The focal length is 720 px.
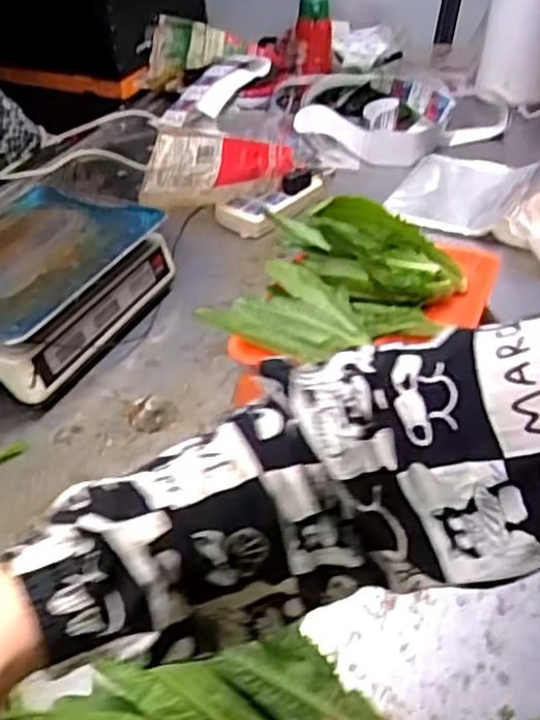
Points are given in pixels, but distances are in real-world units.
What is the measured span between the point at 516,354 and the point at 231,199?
35.93 inches

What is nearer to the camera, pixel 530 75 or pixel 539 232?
pixel 539 232

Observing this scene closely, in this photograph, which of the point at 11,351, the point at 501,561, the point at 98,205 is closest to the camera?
the point at 501,561

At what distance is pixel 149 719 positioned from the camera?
481 millimetres

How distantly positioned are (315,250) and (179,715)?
53.9 cm

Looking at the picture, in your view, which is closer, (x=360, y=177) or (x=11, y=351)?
(x=11, y=351)

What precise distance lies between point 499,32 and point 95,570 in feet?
4.463

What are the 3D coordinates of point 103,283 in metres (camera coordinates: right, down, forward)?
(-0.207, -0.094, 0.906)

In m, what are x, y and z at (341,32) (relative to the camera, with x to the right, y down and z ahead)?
(0.151, -0.687, 1.552)

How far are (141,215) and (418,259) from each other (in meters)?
0.400

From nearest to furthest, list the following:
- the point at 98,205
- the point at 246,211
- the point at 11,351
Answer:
the point at 11,351 < the point at 98,205 < the point at 246,211

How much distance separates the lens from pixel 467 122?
4.627 ft

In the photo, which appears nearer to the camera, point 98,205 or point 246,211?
point 98,205

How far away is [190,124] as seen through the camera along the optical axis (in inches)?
57.42

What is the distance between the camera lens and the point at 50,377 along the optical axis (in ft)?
2.770

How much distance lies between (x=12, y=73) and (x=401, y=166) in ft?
3.196

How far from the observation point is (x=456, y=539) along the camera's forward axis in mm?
360

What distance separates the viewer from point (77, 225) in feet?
3.318

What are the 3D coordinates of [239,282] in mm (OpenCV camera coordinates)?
(-45, -112, 1062)

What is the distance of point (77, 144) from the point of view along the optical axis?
141.0cm

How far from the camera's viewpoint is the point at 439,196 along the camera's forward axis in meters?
1.201

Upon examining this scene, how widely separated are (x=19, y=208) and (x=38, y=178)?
30.3 centimetres

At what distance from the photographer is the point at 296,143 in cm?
134.3
